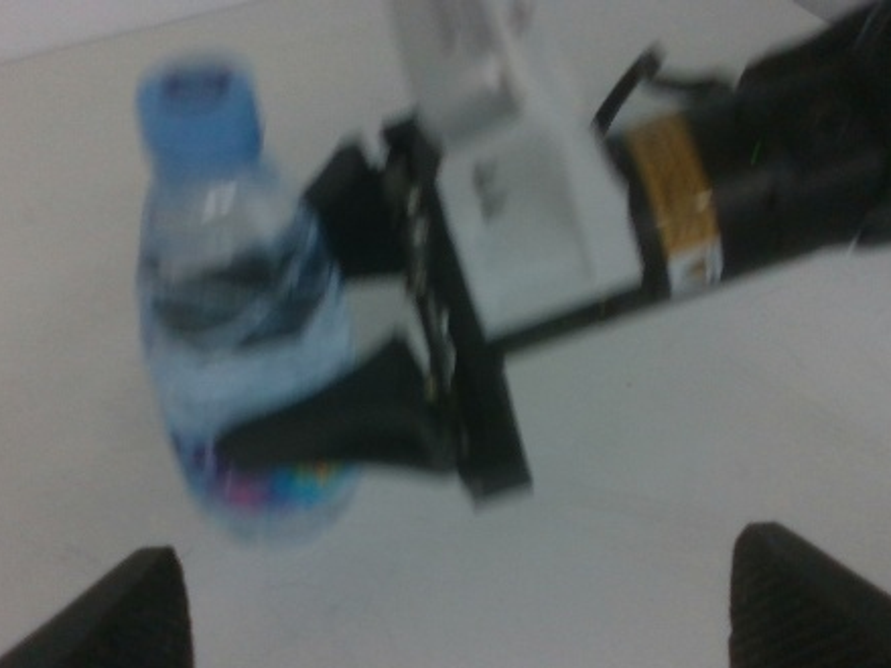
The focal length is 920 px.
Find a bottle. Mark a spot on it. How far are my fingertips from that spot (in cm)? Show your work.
Where the fingertips would meet: at (472, 604), depth ≈ 11.9 cm
Bottle: at (246, 327), depth ≈ 24.6 cm
Forward = object depth − fingertip depth = 24.6 − 11.9 = 12.7 cm
Right of the fingertips ≈ -5.6 cm
Down from the fingertips ≈ -4.1 cm
Total distance = √(forward² + right² + down²) = √(12.7² + (-5.6)² + (-4.1)²) = 14.5 cm
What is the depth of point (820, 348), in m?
0.49
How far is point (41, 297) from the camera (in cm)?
47.0
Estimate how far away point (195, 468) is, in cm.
27.1
